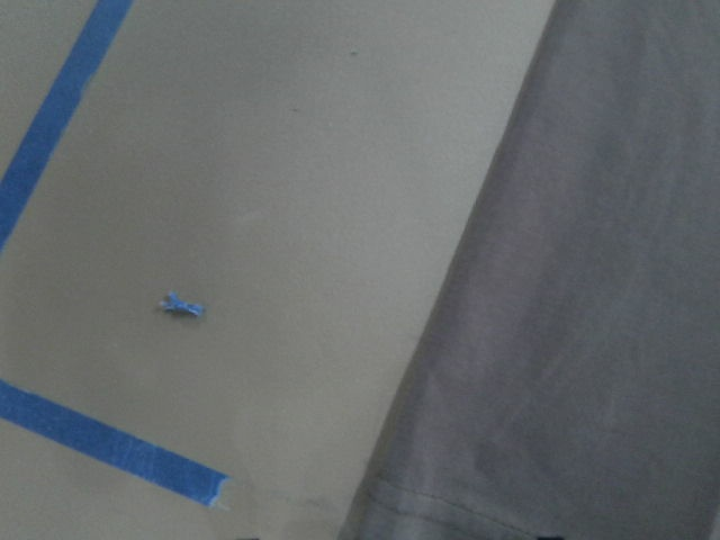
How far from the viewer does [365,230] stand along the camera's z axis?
168mm

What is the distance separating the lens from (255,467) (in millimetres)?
158

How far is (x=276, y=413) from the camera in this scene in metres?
0.160

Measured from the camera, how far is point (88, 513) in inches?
6.05

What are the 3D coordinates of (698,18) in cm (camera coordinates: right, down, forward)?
(11.8, -8.9, 18.1)

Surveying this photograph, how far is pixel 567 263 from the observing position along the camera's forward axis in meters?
0.172

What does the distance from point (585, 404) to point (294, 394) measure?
9.3cm

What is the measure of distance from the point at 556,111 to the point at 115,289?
0.154 m

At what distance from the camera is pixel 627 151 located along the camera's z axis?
6.94 inches

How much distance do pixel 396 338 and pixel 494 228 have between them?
4.8 cm

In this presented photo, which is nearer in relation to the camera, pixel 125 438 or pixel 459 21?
pixel 125 438

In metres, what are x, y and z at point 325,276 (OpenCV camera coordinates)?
(-0.011, 0.001, 0.165)

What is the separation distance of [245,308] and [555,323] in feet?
0.325

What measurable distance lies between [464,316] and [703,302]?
0.080 m

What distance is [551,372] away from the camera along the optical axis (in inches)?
6.59

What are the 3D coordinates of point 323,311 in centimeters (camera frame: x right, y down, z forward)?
(-1.2, 1.2, 16.4)

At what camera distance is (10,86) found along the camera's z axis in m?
0.166

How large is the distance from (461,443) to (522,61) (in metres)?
0.128

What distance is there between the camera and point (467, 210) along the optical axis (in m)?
0.170
